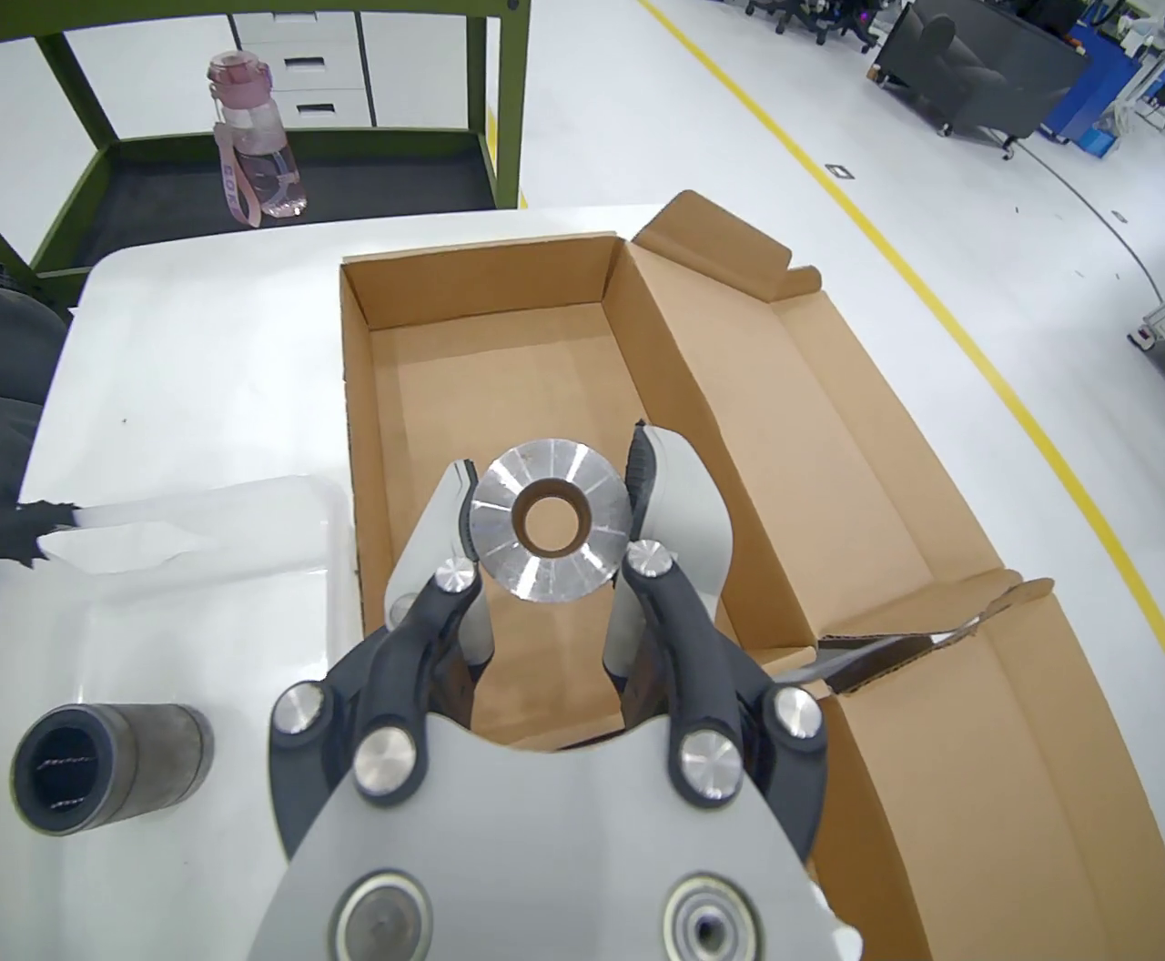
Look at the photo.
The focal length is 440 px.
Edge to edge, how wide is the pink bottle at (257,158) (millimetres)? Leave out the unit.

96

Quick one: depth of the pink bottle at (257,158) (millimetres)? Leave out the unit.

610

